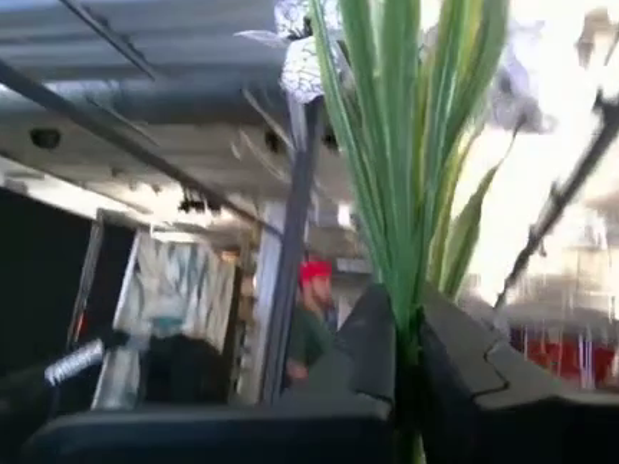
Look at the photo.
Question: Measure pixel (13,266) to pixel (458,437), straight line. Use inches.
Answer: 92.4 inches

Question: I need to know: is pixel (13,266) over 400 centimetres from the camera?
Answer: no

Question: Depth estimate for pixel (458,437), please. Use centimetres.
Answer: 6.6 centimetres

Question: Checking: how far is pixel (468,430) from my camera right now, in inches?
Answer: 2.5 inches

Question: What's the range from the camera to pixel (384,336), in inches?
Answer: 3.0 inches

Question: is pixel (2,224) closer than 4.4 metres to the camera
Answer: yes

